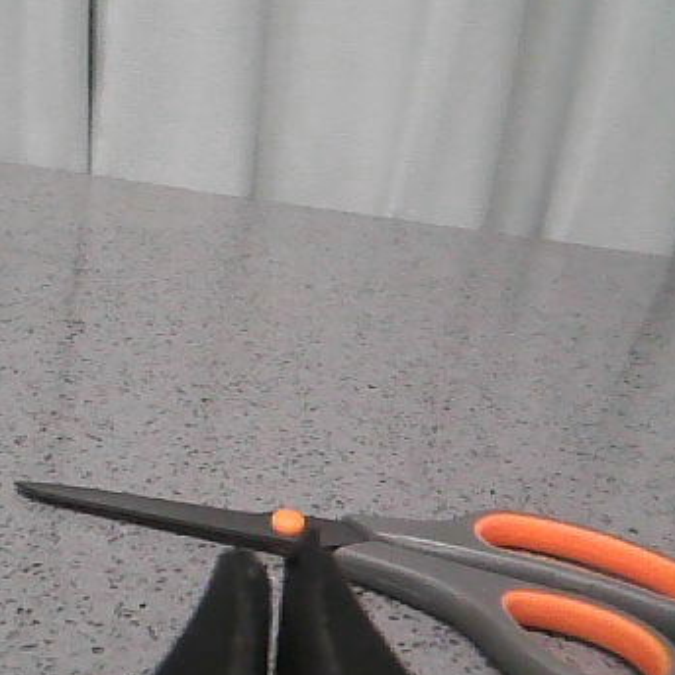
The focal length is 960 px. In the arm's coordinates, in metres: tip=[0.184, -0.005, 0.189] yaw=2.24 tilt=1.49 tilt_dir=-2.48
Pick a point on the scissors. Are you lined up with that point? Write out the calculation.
Scissors: at (436, 571)
Spot straight below the gripper: below the image
Gap right in the image ≈ 0.058 m
Gap up in the image ≈ 0.123 m
Image right, in the arm's axes = (cos(yaw), sin(yaw)) = (cos(2.24), sin(2.24)) = (-0.620, 0.784)
Image up, in the arm's axes = (-sin(yaw), cos(yaw)) = (-0.784, -0.620)
Move = gap right × image right + gap up × image up = 0.058 × (-0.620, 0.784) + 0.123 × (-0.784, -0.620) = (-0.132, -0.031) m
New position = tip + move = (0.184, -0.005) + (-0.132, -0.031) = (0.052, -0.036) m
Distance to move = √((-0.132)² + (-0.031)²) = 0.136 m
Lined up (within 0.02 m)? 0.136 ≥ 0.02, so no
